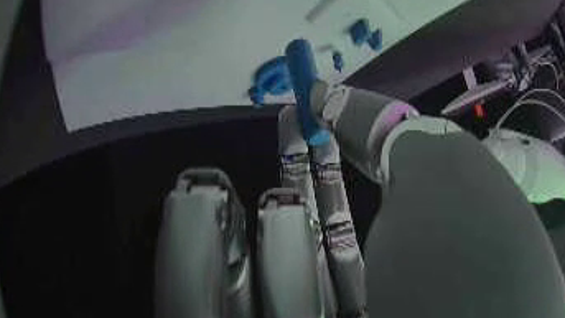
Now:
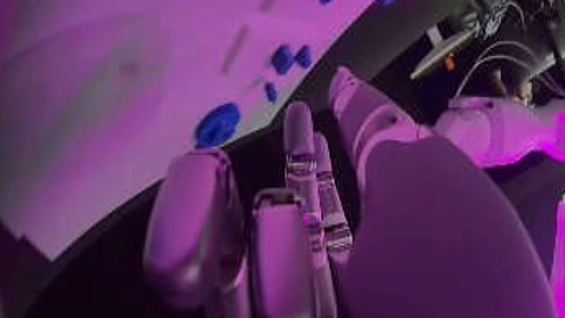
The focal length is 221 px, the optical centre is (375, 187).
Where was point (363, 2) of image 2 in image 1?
[435, 10]
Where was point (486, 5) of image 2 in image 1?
[524, 59]
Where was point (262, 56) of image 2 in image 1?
[343, 22]
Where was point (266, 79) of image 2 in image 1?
[336, 48]
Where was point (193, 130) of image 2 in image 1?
[254, 70]
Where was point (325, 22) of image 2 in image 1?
[402, 15]
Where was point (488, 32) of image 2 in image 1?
[521, 87]
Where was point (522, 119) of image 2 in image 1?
[554, 164]
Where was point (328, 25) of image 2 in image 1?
[402, 20]
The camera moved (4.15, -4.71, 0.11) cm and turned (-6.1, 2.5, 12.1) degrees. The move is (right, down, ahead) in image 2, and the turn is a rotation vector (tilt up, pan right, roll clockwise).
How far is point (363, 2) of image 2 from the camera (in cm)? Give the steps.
Same point in image 1: (435, 10)
Lens distortion: too large to triangulate
Estimated depth ≈ 24.1 cm
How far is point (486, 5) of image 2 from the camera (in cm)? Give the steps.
Same point in image 1: (524, 59)
Lens distortion: too large to triangulate
Estimated depth ≈ 99.4 cm
